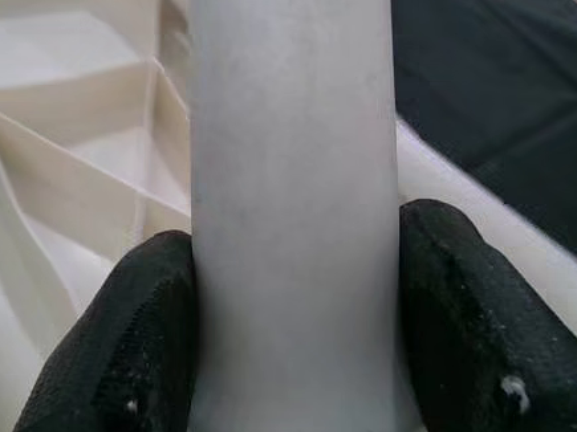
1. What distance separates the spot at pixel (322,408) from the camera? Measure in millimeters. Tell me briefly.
79 millimetres, roughly.
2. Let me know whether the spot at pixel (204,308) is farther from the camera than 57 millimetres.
Yes.
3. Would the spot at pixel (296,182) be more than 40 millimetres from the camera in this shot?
Yes.
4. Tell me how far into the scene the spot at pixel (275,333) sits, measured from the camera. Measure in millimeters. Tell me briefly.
Approximately 79 millimetres.
